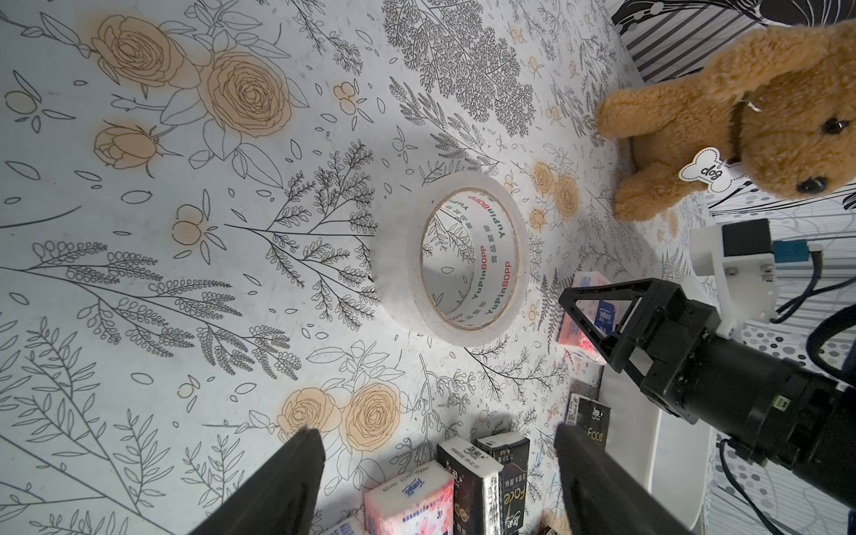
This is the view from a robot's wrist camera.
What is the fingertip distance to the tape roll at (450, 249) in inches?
5.7
